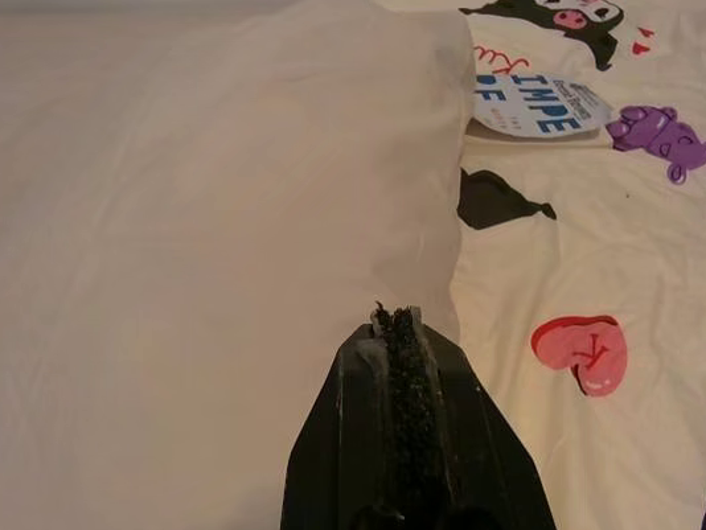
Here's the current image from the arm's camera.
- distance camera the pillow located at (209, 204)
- ~313 mm
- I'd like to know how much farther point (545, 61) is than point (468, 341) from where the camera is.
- ~247 mm
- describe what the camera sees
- A black gripper points over a plain pale cloth item lying on cream fabric printed with cartoon designs, with a white tag or card with blue lettering partly tucked under it.
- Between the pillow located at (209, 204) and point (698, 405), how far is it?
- ~357 mm
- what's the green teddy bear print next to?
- The bear print is purple, not green; it's by the white tag with lettering.
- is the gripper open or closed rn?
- The gripper looks closed, with its jaws together.
